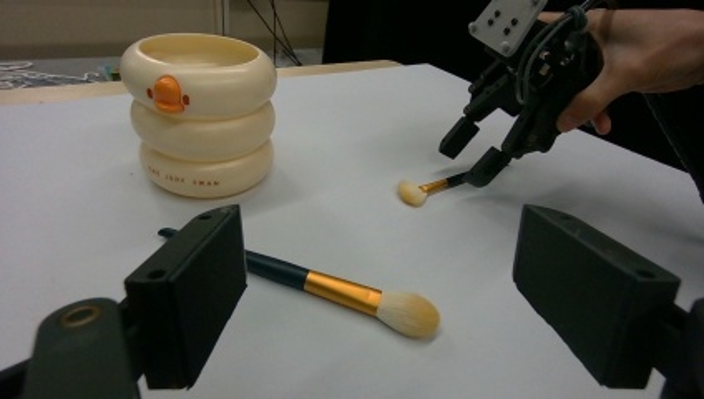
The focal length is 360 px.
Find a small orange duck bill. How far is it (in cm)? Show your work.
Pixel: (170, 93)
Endpoints: (158, 79), (177, 111)
Size in the image = sqrt((177 - 158)^2 + (111 - 79)^2) = 37 px
Actual size: about 2.1 cm
Depth = focal length * actual size / size in the image = 360 * 2.1 / 37 = 20.4 cm
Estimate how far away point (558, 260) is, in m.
0.087
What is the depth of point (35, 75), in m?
1.782
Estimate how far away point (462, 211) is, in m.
0.318
